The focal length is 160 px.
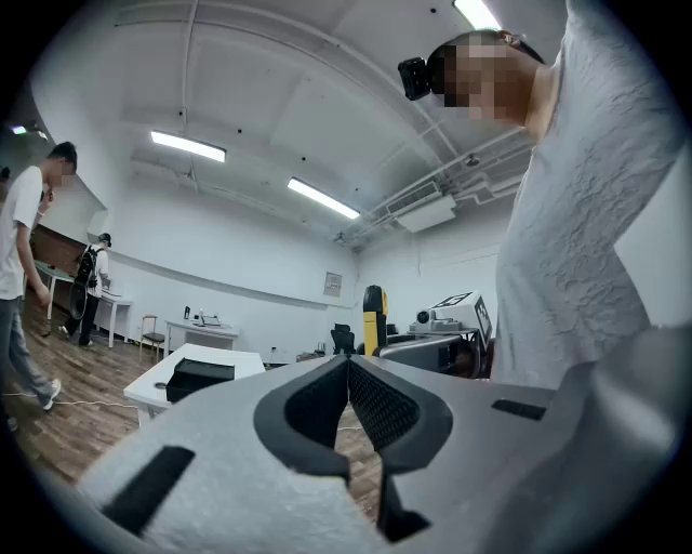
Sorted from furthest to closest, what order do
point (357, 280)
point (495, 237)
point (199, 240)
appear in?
point (357, 280) > point (199, 240) > point (495, 237)

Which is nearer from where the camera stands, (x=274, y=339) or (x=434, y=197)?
(x=434, y=197)

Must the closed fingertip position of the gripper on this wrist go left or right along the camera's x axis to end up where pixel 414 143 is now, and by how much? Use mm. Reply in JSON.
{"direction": "right", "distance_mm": 882}

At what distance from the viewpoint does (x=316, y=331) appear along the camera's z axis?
3.516 metres

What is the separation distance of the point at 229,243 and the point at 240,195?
0.941 metres

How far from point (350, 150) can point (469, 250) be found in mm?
2362

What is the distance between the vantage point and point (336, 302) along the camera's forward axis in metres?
3.866

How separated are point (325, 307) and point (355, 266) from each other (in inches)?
53.50

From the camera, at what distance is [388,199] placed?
2.414m

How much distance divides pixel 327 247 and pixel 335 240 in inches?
10.75

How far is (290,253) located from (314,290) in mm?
962

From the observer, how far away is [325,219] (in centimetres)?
351.4

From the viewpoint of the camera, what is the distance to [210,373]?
49.2 centimetres

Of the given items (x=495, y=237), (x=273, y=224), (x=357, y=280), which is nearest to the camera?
(x=495, y=237)

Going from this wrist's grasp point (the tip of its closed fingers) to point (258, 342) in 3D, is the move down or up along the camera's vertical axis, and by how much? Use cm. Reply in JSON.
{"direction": "down", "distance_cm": 118.0}

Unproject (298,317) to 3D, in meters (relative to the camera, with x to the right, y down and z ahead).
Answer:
(-1.064, 0.835, 3.340)

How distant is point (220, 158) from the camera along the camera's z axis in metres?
1.476

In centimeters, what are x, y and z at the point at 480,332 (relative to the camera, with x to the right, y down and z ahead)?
(14.7, 6.1, 14.9)

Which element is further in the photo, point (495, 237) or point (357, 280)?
point (357, 280)

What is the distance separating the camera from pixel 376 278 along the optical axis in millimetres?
3670

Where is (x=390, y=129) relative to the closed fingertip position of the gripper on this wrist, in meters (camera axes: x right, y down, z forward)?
(0.538, -2.006, 1.553)

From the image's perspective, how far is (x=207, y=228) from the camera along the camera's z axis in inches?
97.28

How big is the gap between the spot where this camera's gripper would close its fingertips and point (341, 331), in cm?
306.3

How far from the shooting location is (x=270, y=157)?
6.678 feet

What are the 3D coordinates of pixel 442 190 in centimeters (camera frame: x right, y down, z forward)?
(141.0, -131.9, 209.3)

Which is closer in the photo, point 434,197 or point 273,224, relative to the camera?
point 434,197

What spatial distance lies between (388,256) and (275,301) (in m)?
2.578
